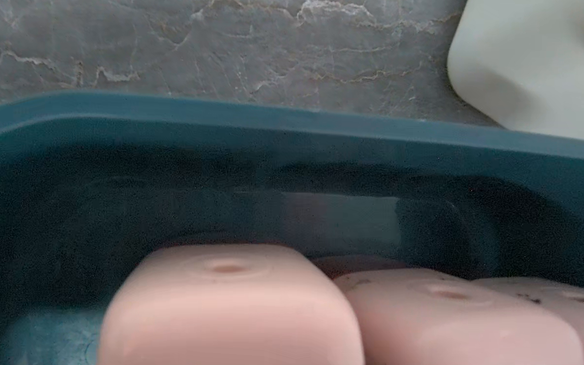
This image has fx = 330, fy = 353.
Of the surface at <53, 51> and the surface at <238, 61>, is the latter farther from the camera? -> yep
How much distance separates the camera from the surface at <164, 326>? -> approx. 5.8 centimeters
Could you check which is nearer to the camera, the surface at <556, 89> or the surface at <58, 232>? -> the surface at <58, 232>
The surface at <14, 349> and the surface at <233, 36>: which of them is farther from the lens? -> the surface at <233, 36>
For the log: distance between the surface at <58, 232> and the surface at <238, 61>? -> approx. 9.9 centimeters
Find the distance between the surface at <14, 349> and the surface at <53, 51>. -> approx. 10.7 centimeters
